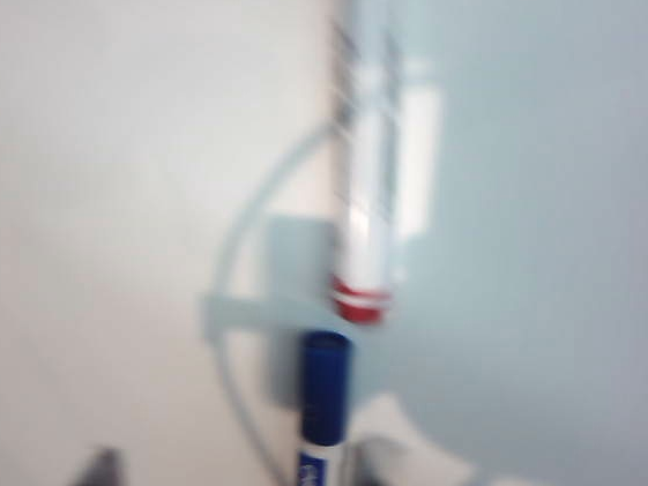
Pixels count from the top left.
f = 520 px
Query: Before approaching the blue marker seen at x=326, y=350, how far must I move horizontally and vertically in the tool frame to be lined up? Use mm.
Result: 20 millimeters right, then 21 millimeters down.
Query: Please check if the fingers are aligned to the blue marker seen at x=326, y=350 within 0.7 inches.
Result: Nope.
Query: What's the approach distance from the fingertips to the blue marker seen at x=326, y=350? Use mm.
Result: 49 millimeters.
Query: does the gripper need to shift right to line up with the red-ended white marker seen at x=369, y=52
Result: Yep.
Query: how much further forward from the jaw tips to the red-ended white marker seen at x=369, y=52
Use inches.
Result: 2.6 inches.
